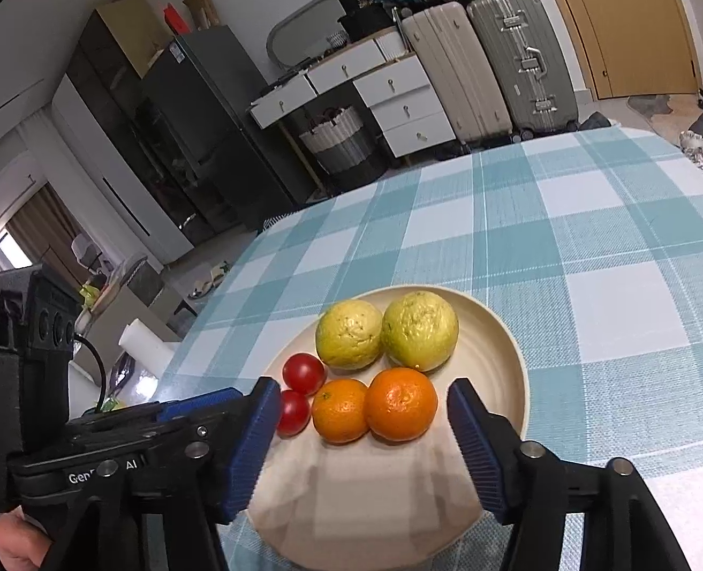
Input: The point at 270,221 — depth? I need it in feet. No need to be exact.
Output: Around 7 ft.
Input: The point at 332,68 — depth? I need it in feet. No need to be exact.
Output: Around 4 ft.
Input: The point at 401,127 — depth? I need it in feet. No need to be exact.
Output: Around 5 ft.
Input: The point at 189,268 — depth? I need it in feet. No need to be exact.
Output: Around 9 ft.
Input: The point at 185,121 — depth? I need it in feet. No need to be exact.
Output: Around 6 ft.
Input: The point at 188,286 — depth? I need it in feet. No need to be exact.
Output: Around 7 ft.
Input: If you measured straight from the cream plate at 499,352 to the point at 401,127 with a ruler, what would you get? I need it in feet. No need to be exact.
Output: Best guess: 5 ft.
Input: Between the point at 185,121 and the point at 270,221, how far is it? I need it in feet. No need to be exact.
Output: The distance is about 3 ft.
